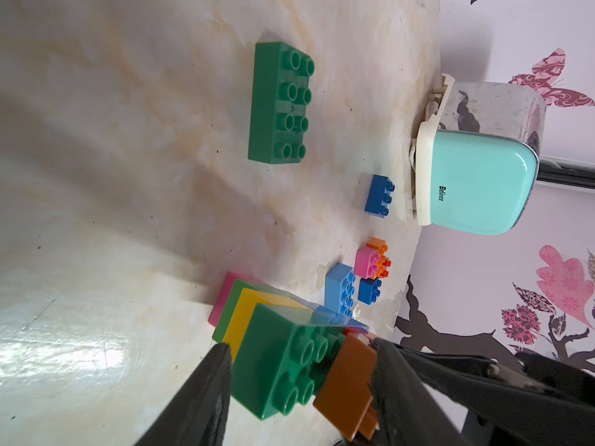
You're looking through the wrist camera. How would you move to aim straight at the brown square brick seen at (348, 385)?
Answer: 2.0 cm right / 2.7 cm down
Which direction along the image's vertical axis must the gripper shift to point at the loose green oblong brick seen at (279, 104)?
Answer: Up
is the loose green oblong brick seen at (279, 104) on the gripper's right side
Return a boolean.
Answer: False
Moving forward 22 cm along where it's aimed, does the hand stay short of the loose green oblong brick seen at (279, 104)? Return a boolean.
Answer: False
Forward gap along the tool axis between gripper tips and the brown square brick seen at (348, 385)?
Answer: 0.9 cm
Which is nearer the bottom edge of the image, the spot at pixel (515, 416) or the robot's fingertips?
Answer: The spot at pixel (515, 416)
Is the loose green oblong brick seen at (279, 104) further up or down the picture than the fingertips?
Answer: Up
